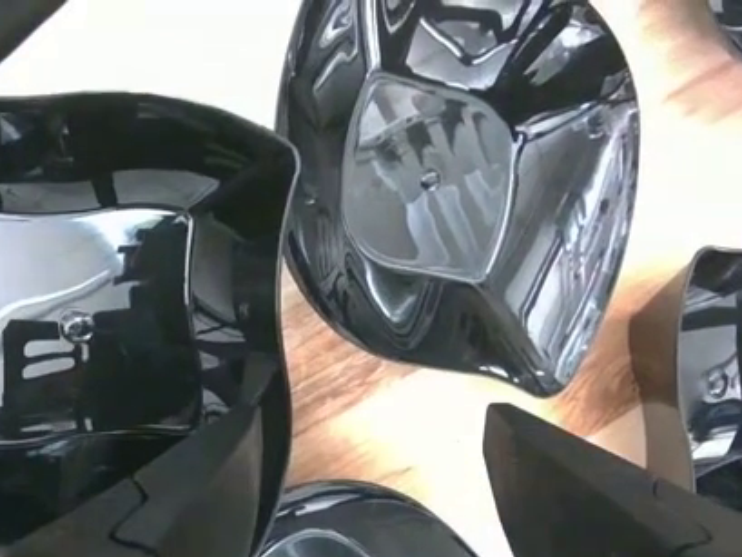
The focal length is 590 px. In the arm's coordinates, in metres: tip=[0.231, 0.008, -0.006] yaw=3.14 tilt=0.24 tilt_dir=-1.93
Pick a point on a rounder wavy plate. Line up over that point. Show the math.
Rounder wavy plate: at (467, 164)
Spot straight below the gripper: (349, 385)
Error right in the image: about 0.029 m
Error up in the image: about 0.056 m
Image right, in the arm's axes = (cos(yaw), sin(yaw)) = (cos(3.14), sin(3.14)) = (-1.000, 0.002)
Image up, in the arm's axes = (-sin(yaw), cos(yaw)) = (-0.002, -1.000)
Move = error right * image right + error up * image up = 0.029 * (-1.000, 0.002) + 0.056 * (-0.002, -1.000) = (-0.029, -0.056) m
Target = tip + move = (0.231, 0.008) + (-0.029, -0.056) = (0.202, -0.048) m
Length of the move = sqrt((-0.029)^2 + (-0.056)^2) = 0.063 m
Lined up before the move (within 0.02 m)? 0.063 >= 0.02, so no
